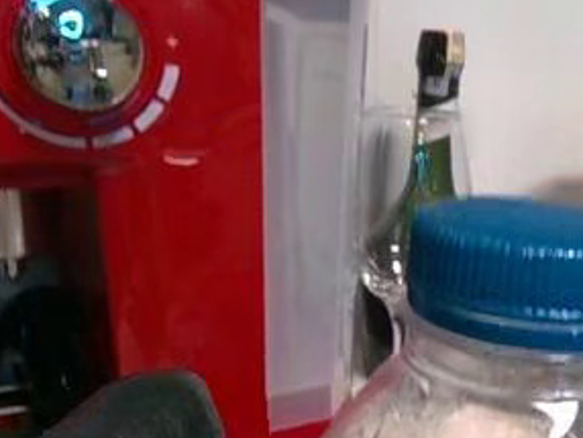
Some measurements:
Question: Give the depth of the spot at pixel [553, 306] relative to the camera.
Answer: 90 mm

Question: Is the spot at pixel [478, 135] further back in the scene than the spot at pixel [129, 241]?
Answer: yes

Question: Need the closer of the spot at pixel [58, 37] and the spot at pixel [160, 426] to the camera.
Answer: the spot at pixel [160, 426]

